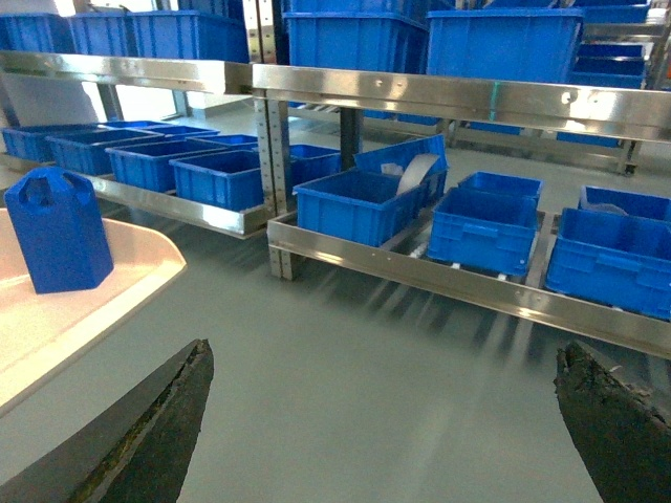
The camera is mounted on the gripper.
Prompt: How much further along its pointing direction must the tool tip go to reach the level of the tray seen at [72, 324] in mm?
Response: 133 mm

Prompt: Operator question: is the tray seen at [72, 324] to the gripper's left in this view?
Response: yes

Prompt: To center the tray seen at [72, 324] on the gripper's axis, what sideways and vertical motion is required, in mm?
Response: 187 mm to the left, 102 mm down

